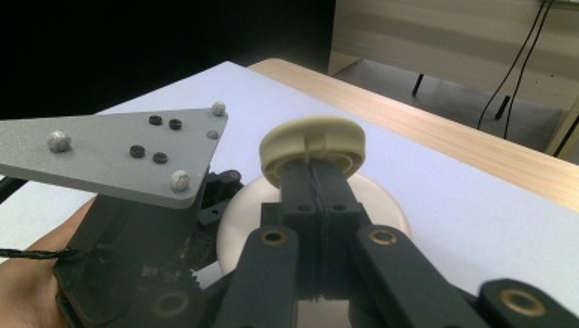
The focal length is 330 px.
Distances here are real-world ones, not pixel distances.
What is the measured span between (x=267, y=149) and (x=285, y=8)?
1.116 metres

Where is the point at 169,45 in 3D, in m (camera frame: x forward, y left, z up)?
(0.823, 0.310, 0.306)

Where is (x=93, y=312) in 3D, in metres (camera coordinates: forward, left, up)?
(0.105, 0.066, -0.050)

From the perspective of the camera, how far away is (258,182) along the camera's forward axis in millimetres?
152

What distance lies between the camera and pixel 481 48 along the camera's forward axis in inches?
48.15

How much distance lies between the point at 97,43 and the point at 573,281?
84.8cm

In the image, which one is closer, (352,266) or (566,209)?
(352,266)

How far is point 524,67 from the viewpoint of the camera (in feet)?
3.851

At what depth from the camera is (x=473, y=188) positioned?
30.1 cm

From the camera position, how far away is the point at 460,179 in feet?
1.019

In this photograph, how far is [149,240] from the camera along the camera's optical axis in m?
0.111

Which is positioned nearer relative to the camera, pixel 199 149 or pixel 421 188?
pixel 199 149

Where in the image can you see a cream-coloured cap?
(314, 145)

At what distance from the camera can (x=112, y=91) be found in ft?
2.500

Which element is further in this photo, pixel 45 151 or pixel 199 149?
pixel 199 149

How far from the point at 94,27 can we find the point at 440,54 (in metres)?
1.219

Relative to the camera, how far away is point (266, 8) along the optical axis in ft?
3.360

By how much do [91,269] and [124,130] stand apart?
0.053m
